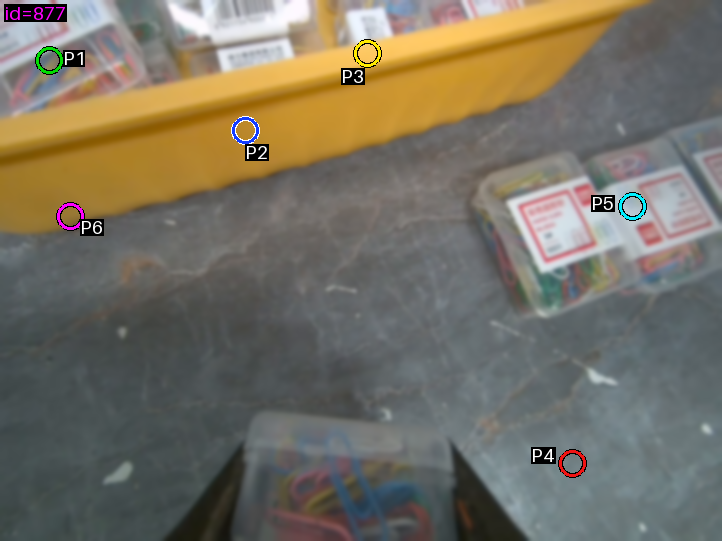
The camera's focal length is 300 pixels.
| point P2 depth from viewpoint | 11 cm |
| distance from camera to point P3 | 10 cm |
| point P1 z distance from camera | 11 cm |
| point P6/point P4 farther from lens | point P4 |
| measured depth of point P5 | 15 cm |
